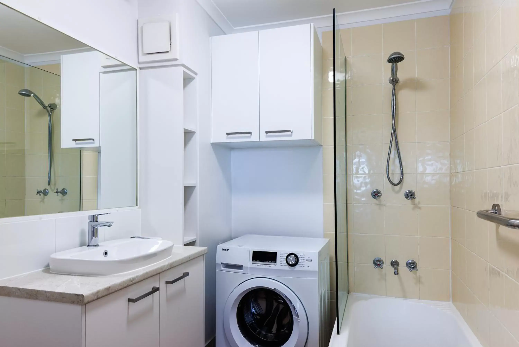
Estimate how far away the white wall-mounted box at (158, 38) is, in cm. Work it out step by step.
Opposite edges: (158, 16), (158, 61)
True span ≈ 27.6 cm
Apparent span = 61 - 16 = 45 px
Focal length ≈ 340 px
Distance = focal length × true span / apparent span = 340 × 27.6 / 45 = 208.5 cm
